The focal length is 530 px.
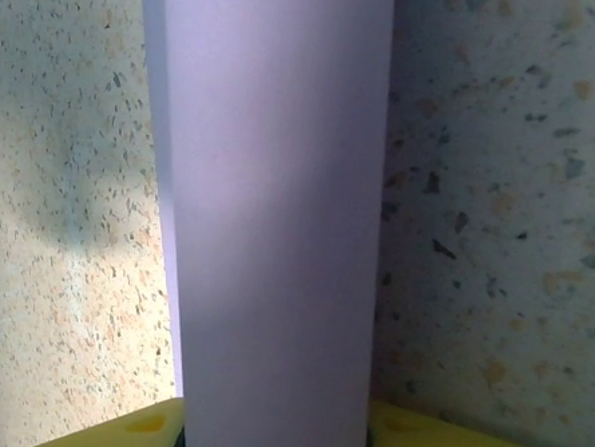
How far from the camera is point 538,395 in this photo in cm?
7.4

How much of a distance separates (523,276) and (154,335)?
112mm

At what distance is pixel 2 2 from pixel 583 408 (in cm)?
24.5

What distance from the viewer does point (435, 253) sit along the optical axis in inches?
3.25

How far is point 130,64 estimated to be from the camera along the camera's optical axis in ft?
0.465

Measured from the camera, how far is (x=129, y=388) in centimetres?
17.2

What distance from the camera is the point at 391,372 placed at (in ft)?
0.301

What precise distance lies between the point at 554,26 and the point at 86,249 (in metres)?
0.161

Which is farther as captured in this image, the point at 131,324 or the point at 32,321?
the point at 32,321

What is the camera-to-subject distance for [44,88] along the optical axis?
19.0 centimetres

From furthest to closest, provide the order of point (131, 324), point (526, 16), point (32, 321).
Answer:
point (32, 321) → point (131, 324) → point (526, 16)

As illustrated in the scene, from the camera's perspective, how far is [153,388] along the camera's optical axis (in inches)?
6.25

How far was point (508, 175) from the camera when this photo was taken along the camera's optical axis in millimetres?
73

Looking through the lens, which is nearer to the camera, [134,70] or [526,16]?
[526,16]

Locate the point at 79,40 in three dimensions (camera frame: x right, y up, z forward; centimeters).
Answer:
(-7.0, 5.8, 16.3)

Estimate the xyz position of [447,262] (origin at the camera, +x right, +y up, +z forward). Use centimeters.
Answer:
(2.3, -0.6, 8.1)

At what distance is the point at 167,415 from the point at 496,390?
0.050m

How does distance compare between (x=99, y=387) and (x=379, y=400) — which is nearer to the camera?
(x=379, y=400)

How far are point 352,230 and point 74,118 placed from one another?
0.476 feet

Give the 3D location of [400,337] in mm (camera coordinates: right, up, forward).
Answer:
(17, -19, 89)

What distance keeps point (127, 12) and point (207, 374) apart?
113mm

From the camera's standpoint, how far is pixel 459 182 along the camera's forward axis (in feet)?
0.256

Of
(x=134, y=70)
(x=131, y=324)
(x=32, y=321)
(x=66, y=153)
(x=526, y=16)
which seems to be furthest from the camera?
(x=32, y=321)
